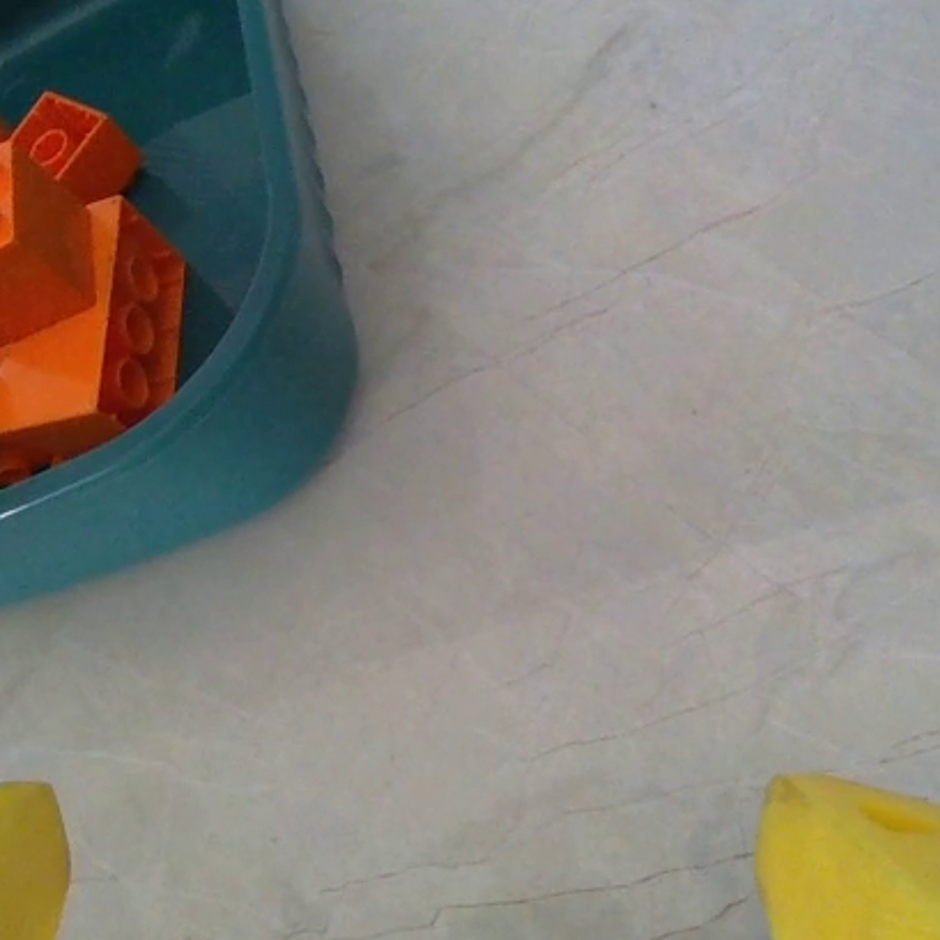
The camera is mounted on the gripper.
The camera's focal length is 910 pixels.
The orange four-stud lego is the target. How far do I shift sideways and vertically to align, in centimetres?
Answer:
left: 8.7 cm / up: 0.3 cm
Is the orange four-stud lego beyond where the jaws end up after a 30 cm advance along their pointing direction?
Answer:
no
